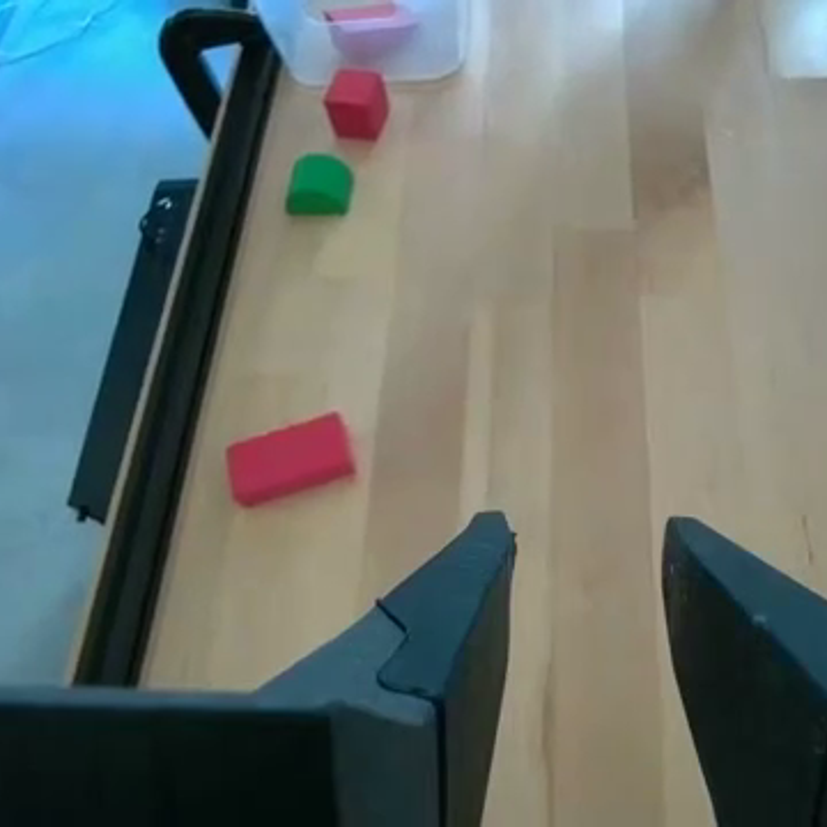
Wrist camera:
is the green block seen at 318,196 on the left or right of the robot's hand in this shot?
left
To avoid the red block seen at 288,460, does the gripper go right or left?
right
Image question: is the red block seen at 288,460 up or down from the green block seen at 318,196?
down
